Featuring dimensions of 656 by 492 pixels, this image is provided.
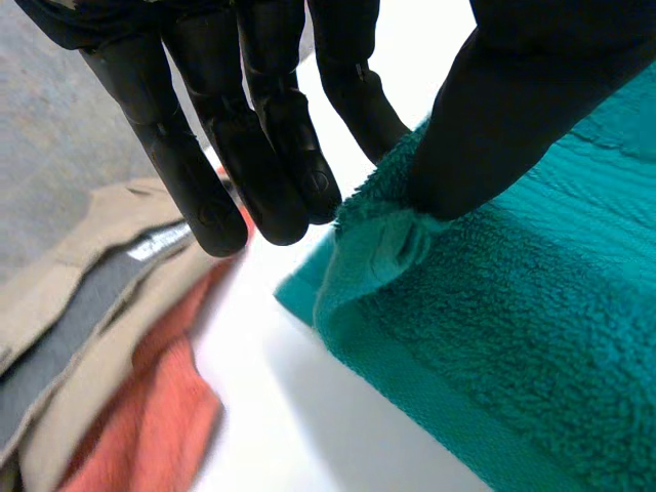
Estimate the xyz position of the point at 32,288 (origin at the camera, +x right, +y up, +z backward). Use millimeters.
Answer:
(-197, -26, -264)

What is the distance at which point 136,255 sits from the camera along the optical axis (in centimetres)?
27.1

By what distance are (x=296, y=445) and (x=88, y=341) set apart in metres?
0.134

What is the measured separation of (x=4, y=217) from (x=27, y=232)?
0.094 feet

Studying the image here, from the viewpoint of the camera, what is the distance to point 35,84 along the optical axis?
47.3 cm

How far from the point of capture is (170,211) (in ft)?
1.016

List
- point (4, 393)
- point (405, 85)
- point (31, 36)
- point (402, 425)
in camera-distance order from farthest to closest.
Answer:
point (31, 36) > point (405, 85) > point (4, 393) > point (402, 425)

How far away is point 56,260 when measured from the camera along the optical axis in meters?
0.278

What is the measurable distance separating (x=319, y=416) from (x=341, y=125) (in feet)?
0.896

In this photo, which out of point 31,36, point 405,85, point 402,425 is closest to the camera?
point 402,425

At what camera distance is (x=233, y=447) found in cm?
20.9

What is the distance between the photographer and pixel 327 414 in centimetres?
20.0

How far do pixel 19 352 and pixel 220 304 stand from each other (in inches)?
4.66

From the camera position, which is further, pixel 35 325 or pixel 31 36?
pixel 31 36

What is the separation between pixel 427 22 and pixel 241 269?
0.346m

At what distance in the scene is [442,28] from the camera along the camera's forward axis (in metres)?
0.408

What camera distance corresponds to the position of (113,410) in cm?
22.1

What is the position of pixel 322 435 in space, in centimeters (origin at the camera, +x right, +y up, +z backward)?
(-0.3, -9.0, -19.4)

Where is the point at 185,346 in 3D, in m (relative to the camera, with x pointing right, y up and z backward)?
(-0.094, -0.063, -0.261)

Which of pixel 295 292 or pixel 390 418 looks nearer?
pixel 390 418

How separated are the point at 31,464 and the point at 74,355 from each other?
5.5 cm

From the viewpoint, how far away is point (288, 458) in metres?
0.193
